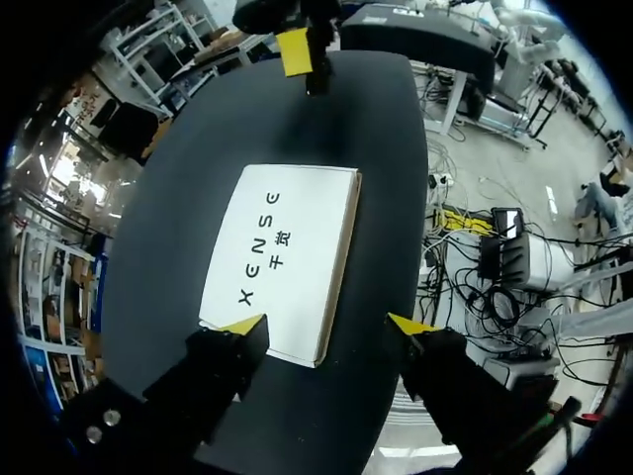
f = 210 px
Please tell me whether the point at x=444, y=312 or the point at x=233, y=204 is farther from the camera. point at x=444, y=312
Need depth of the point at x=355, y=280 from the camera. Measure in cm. 22.0
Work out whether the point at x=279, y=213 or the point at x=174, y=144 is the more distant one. point at x=174, y=144
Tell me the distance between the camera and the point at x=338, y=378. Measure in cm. 19.1
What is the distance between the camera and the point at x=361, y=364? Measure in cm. 19.2
